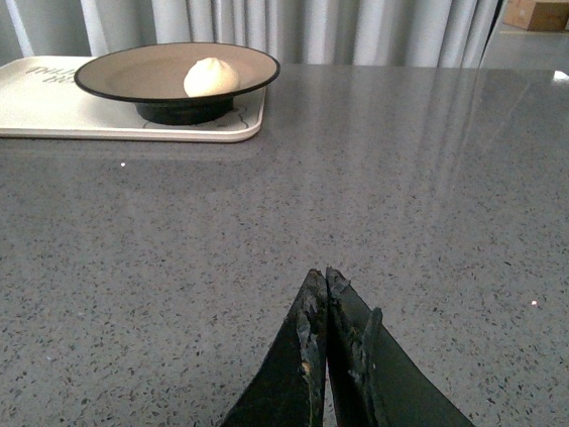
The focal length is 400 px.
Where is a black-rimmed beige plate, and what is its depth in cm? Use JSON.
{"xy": [145, 76], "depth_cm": 50.3}
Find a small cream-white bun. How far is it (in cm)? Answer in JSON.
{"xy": [211, 76], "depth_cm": 40.6}
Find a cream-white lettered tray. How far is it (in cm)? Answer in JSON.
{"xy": [29, 98], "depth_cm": 51.0}
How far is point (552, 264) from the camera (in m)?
0.265
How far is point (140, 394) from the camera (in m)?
0.183
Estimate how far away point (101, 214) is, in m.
0.302
